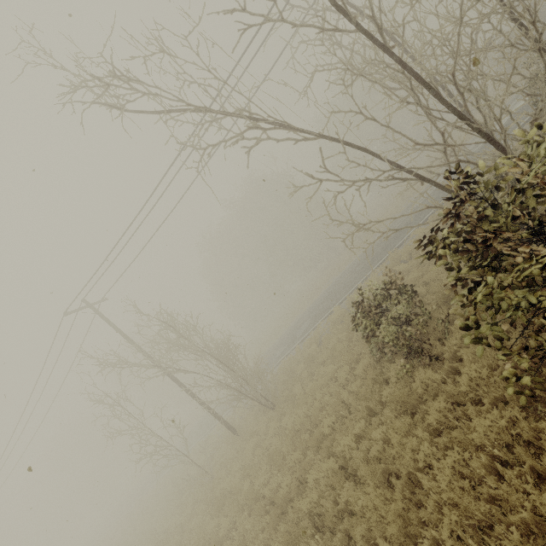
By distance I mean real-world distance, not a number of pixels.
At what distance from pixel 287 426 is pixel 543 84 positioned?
12354 millimetres

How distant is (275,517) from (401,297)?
23.3 feet

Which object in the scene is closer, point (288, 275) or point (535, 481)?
point (535, 481)

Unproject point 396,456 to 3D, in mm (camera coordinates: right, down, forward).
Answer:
(2750, 4101, 6090)

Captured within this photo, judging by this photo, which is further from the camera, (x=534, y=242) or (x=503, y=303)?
(x=534, y=242)

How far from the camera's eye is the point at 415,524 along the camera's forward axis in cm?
460

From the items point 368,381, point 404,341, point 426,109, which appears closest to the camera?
point 426,109

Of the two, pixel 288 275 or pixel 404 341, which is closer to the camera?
pixel 404 341

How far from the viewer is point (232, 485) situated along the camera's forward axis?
11766 mm

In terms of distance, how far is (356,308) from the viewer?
8.14 meters

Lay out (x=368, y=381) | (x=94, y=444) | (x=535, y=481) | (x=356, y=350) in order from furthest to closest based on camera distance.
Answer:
(x=94, y=444), (x=356, y=350), (x=368, y=381), (x=535, y=481)

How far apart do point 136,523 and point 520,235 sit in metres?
29.2

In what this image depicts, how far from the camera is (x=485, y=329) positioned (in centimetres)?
378

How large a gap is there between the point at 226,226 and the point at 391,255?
30953 mm

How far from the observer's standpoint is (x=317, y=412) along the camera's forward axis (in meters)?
9.94

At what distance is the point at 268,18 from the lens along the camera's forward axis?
5.33 metres

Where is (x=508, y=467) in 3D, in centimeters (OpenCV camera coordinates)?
(349, 289, 405)

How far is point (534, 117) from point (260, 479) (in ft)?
40.3

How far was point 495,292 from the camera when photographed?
3.75 metres
